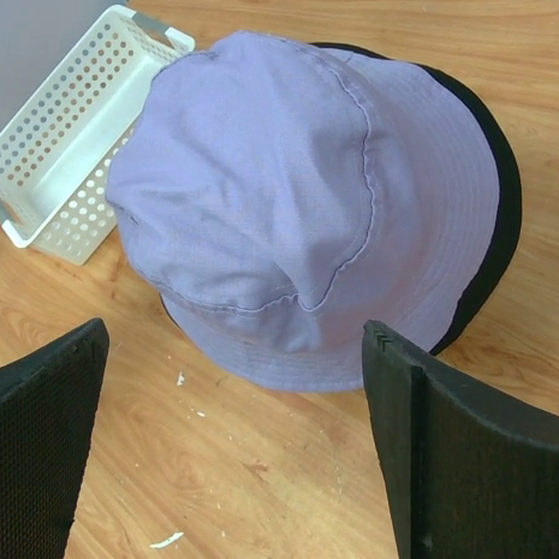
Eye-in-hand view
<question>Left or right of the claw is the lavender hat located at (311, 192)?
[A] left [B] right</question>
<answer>B</answer>
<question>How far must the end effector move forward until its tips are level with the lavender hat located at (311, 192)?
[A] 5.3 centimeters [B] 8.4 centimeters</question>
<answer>B</answer>
